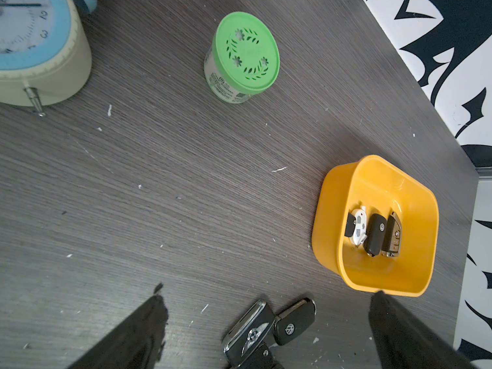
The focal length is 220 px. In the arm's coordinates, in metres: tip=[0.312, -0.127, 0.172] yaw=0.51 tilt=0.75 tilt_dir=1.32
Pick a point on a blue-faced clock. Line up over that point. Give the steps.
Blue-faced clock: pixel (12, 47)
Spot straight below the gripper: (184, 243)
Gap right in the picture ≈ -0.109 m
Gap up in the picture ≈ 0.126 m
Picture right, in the arm's axes = (cos(yaw), sin(yaw)) = (cos(0.51), sin(0.51)) = (0.873, 0.488)
Picture up, in the arm's axes = (-sin(yaw), cos(yaw)) = (-0.488, 0.873)
Move = gap right × picture right + gap up × picture up = -0.109 × (0.873, 0.488) + 0.126 × (-0.488, 0.873) = (-0.157, 0.057) m
New position = tip + move = (0.312, -0.127) + (-0.157, 0.057) = (0.155, -0.070) m
Distance to move = √((-0.157)² + 0.057²) = 0.167 m
Lined up to begin with (within 0.02 m)? 0.167 ≥ 0.02, so no
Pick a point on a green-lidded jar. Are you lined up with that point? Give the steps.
Green-lidded jar: pixel (242, 60)
Spot straight below the gripper: (184, 243)
Gap right in the picture ≈ 0.038 m
Gap up in the picture ≈ 0.164 m
Picture right, in the arm's axes = (cos(yaw), sin(yaw)) = (cos(0.51), sin(0.51)) = (0.873, 0.488)
Picture up, in the arm's axes = (-sin(yaw), cos(yaw)) = (-0.488, 0.873)
Move = gap right × picture right + gap up × picture up = 0.038 × (0.873, 0.488) + 0.164 × (-0.488, 0.873) = (-0.047, 0.162) m
New position = tip + move = (0.312, -0.127) + (-0.047, 0.162) = (0.265, 0.035) m
Distance to move = √((-0.047)² + 0.162²) = 0.169 m
Lined up (within 0.02 m)? 0.169 ≥ 0.02, so no
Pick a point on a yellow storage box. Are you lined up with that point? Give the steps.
Yellow storage box: pixel (327, 212)
Spot straight below the gripper: (184, 243)
Gap right in the picture ≈ 0.172 m
Gap up in the picture ≈ 0.024 m
Picture right, in the arm's axes = (cos(yaw), sin(yaw)) = (cos(0.51), sin(0.51)) = (0.873, 0.488)
Picture up, in the arm's axes = (-sin(yaw), cos(yaw)) = (-0.488, 0.873)
Move = gap right × picture right + gap up × picture up = 0.172 × (0.873, 0.488) + 0.024 × (-0.488, 0.873) = (0.138, 0.105) m
New position = tip + move = (0.312, -0.127) + (0.138, 0.105) = (0.450, -0.022) m
Distance to move = √(0.138² + 0.105²) = 0.173 m
Lined up (within 0.02 m)? 0.173 ≥ 0.02, so no
